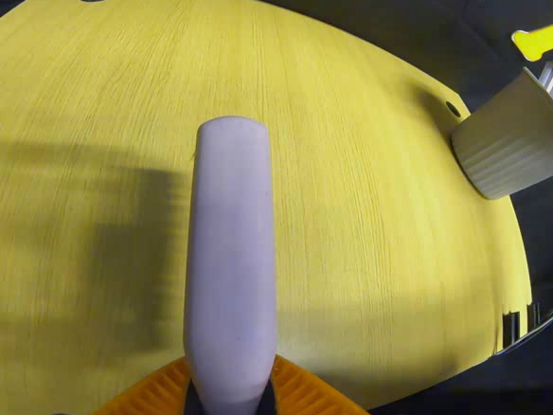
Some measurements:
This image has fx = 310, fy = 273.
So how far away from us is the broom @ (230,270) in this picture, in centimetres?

10.7 centimetres

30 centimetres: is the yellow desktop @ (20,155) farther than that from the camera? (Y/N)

N

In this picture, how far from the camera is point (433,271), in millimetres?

335 millimetres

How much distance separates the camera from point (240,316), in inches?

4.0 inches

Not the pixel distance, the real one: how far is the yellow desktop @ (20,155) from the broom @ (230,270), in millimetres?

224 millimetres

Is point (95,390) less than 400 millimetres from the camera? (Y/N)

Y

